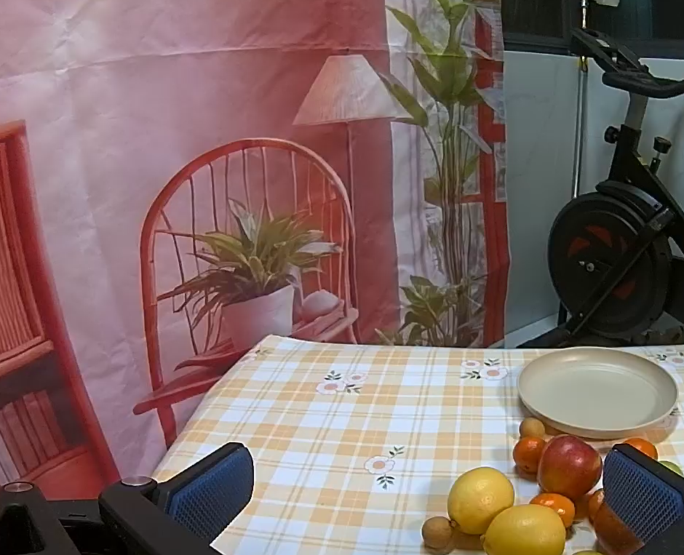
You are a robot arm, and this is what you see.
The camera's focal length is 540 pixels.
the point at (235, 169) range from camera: 81.2 cm
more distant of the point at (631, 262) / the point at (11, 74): The point at (631, 262)
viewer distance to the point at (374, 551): 42.1 cm
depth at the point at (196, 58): 72.7 cm
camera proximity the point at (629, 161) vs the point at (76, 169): The point at (76, 169)
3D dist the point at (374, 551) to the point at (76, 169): 57.9 cm
